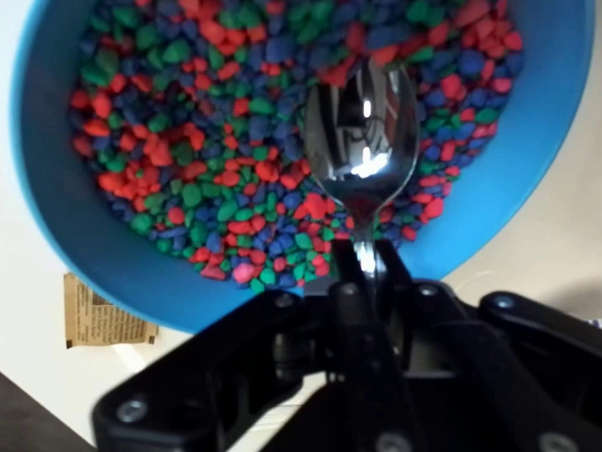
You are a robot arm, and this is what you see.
Using depth, how far is the point at (125, 145) from the point at (565, 32) in meters? No need to be exact. Leave out the unit.

0.14

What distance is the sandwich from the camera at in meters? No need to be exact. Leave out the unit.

not in frame

Find a shiny metal spoon and give the pixel.

(362, 137)

What's the distance from my viewpoint to the point at (99, 32) in meters? No need to be exact. Leave out the unit.

0.12

